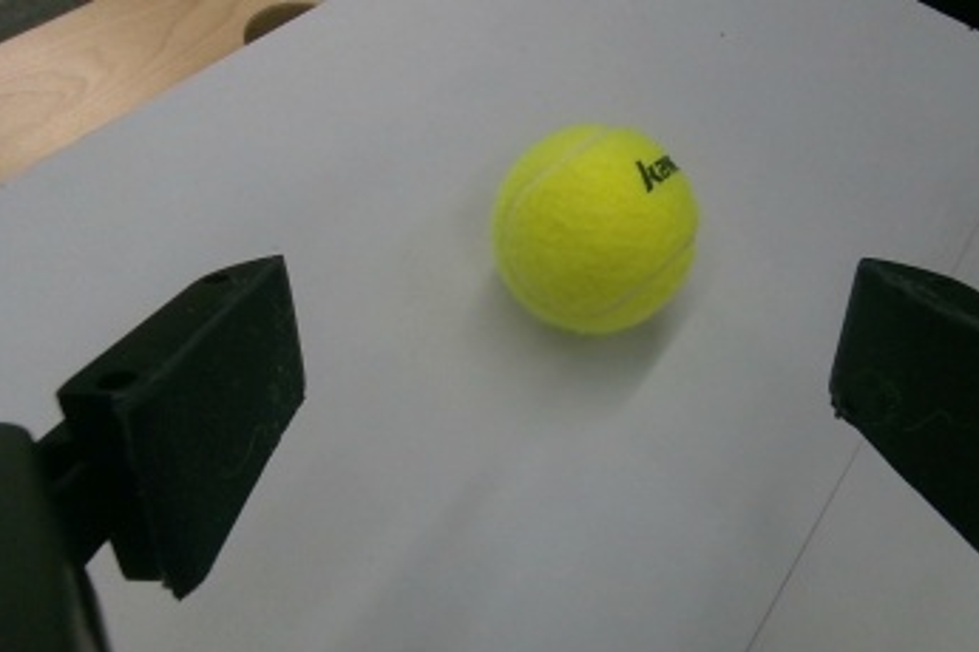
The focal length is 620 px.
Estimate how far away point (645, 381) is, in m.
0.216
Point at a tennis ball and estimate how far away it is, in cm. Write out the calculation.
Pixel: (597, 214)
Edge pixels: (521, 302), (667, 156)
Span in the image = √((667 - 521)² + (302 - 156)²) = 206 px
Actual span ≈ 6.2 cm
Distance from the camera = focal length × actual span / span in the image = 620 × 6.2 / 206 = 18.7 cm
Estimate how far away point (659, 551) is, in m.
0.189
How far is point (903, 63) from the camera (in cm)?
32.2
